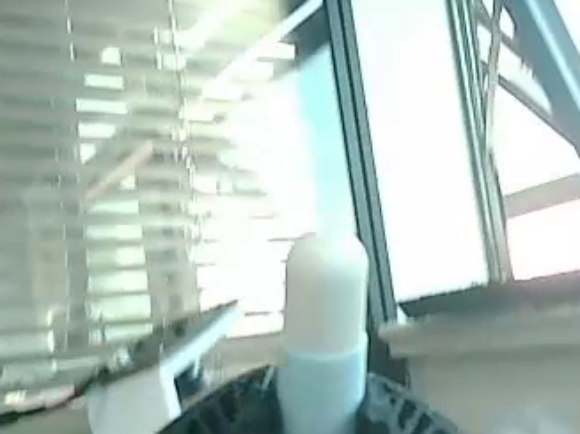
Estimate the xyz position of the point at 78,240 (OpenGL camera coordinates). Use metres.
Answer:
(-0.209, -0.023, -0.821)

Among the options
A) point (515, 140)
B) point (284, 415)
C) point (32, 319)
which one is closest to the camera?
point (284, 415)

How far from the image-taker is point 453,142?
0.94m

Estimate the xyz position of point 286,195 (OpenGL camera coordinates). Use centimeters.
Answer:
(-0.4, 2.4, -91.7)

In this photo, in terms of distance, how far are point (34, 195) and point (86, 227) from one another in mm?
57

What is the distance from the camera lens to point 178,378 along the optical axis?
0.22 m

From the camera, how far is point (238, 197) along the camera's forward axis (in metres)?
0.90

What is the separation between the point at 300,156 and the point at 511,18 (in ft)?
0.99

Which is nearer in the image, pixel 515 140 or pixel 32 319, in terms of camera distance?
pixel 32 319

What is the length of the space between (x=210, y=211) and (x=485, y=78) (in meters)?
0.37

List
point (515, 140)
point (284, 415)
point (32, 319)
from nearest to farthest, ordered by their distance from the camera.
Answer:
point (284, 415) → point (32, 319) → point (515, 140)

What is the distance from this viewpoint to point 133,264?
33.02 inches

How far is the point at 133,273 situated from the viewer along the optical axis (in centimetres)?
83.6

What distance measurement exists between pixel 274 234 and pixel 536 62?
36.5 cm

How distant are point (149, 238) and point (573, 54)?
52.2cm

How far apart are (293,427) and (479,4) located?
92.5cm

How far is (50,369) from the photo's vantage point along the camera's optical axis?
0.79 metres

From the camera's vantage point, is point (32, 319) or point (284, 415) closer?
point (284, 415)

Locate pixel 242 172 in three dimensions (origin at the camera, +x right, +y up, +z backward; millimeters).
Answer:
(-53, 49, -902)

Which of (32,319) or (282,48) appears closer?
(32,319)

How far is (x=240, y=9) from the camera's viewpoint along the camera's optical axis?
0.94 meters

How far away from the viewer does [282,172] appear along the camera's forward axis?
923mm

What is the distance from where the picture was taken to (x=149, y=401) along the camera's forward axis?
0.21 meters
